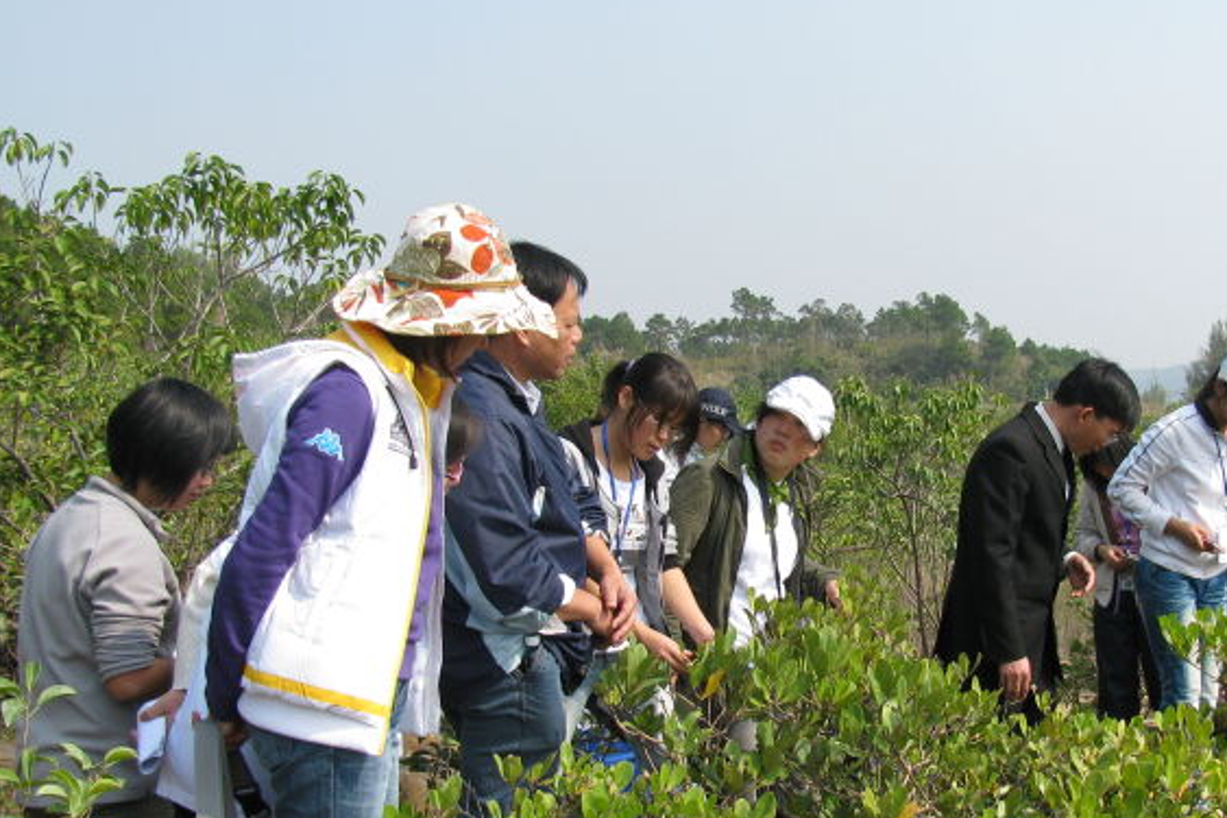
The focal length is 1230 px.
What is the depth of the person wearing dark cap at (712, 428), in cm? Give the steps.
Endpoints: (716, 386), (698, 459)
Real size ≈ 24.5 cm
Size in pixels = √((716 - 698)² + (459 - 386)²) = 75 px
Distance from the camera = focal length × real size / size in pixels = 1230 × 24.5 / 75 = 401.8 cm
